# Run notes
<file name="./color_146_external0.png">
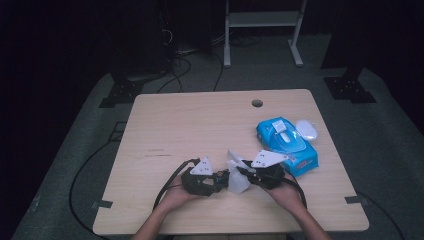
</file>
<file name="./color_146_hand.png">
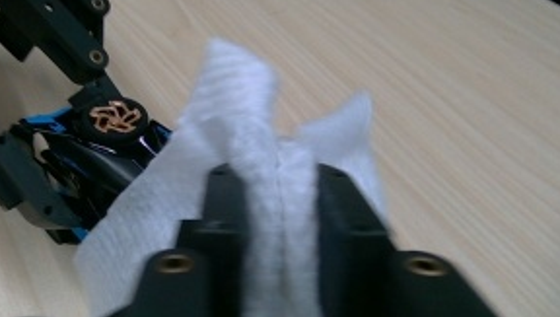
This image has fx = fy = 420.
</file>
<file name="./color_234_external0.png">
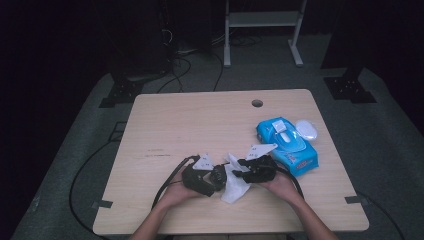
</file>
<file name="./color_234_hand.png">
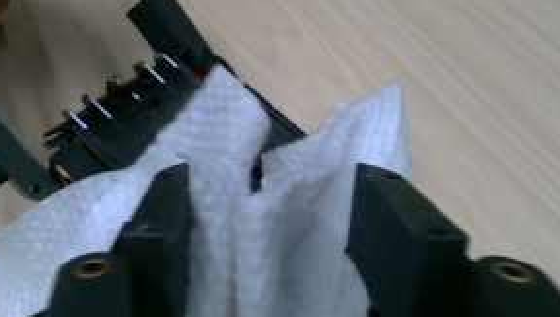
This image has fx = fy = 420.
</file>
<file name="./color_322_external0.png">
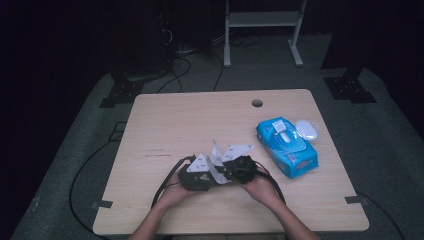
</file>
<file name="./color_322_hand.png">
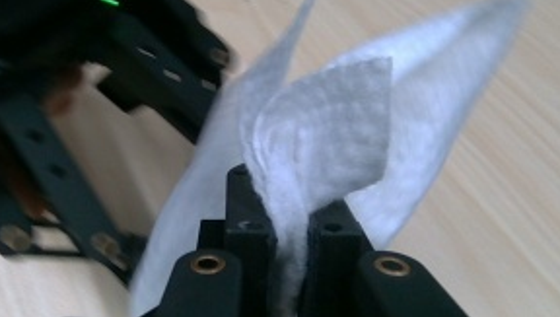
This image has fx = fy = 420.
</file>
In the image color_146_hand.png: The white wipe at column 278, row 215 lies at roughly 8.7 cm from the camera.
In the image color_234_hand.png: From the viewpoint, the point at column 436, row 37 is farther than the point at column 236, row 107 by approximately 11.0 cm.
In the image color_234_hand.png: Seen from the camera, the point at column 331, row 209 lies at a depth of 10.6 cm.
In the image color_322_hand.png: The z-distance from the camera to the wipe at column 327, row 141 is 8.9 cm.
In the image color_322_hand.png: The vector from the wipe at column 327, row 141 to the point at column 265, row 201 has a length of 1.8 cm.
